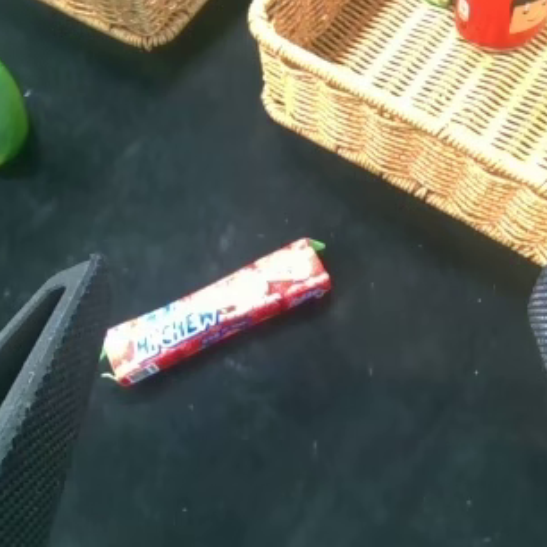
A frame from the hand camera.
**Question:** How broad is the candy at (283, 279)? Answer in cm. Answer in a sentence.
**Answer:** For the candy at (283, 279), the width is 2.9 cm.

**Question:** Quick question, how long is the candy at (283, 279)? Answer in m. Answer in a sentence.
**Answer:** The object referred to as the candy at (283, 279) is roughly 0.126 m long.

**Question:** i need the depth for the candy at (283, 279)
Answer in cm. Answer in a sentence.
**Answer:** Relative to the camera, the candy at (283, 279) sits at a depth of 31.6 cm.

